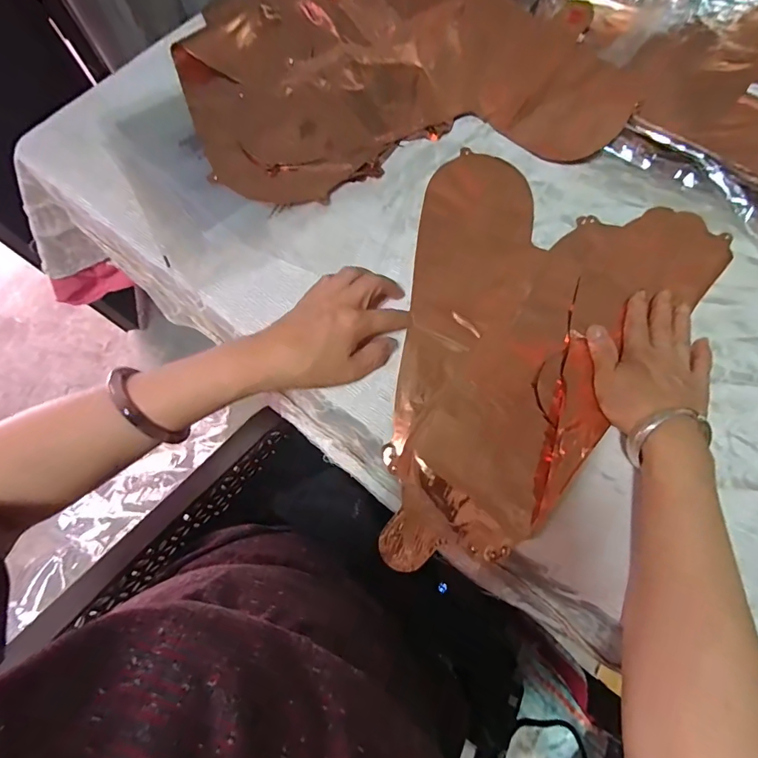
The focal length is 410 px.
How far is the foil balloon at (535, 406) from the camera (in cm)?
37.8
